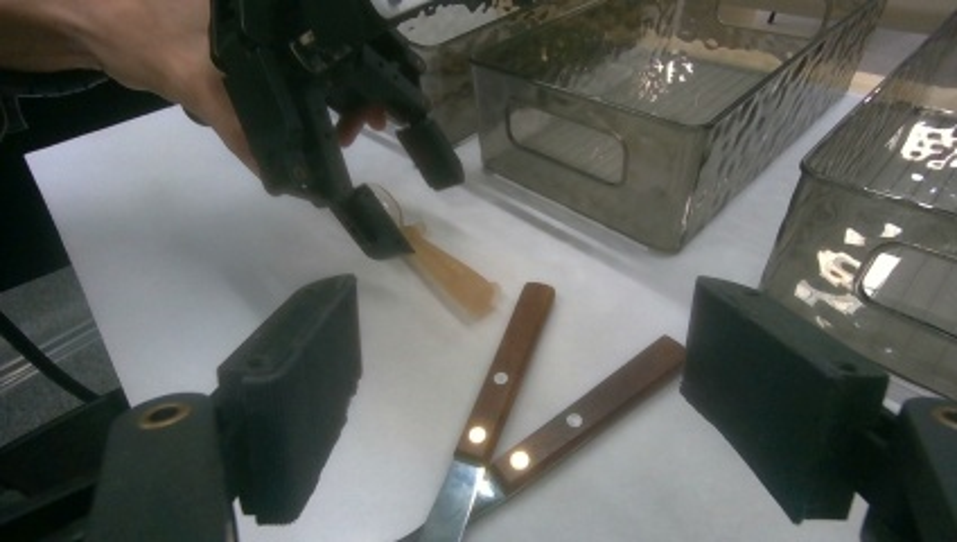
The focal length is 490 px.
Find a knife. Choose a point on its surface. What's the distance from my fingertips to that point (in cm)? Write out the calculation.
Where the fingertips would meet: at (516, 299), depth ≈ 11.2 cm
Knife: at (653, 366), depth ≈ 20.5 cm
Forward = object depth − fingertip depth = 20.5 − 11.2 = 9.3 cm
Right of the fingertips ≈ 6.5 cm
Down from the fingertips ≈ 3.4 cm
Distance = √(forward² + right² + down²) = √(9.3² + 6.5² + 3.4²) = 11.8 cm
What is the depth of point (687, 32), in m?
0.444
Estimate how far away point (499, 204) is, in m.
0.315
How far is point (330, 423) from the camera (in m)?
0.085
